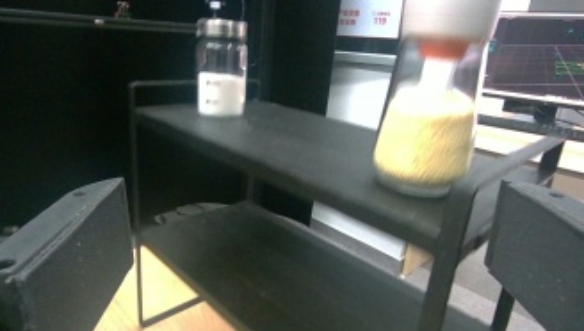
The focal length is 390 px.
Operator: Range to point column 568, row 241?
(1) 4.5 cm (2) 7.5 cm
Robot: (2) 7.5 cm
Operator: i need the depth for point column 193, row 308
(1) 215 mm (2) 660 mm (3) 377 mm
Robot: (2) 660 mm
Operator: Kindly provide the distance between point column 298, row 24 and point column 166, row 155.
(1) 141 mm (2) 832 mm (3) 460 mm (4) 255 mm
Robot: (2) 832 mm
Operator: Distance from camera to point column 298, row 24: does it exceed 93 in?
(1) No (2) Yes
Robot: (1) No
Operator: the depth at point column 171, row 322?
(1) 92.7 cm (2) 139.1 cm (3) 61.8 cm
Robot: (3) 61.8 cm
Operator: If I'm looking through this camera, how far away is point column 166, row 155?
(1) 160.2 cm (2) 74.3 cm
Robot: (1) 160.2 cm
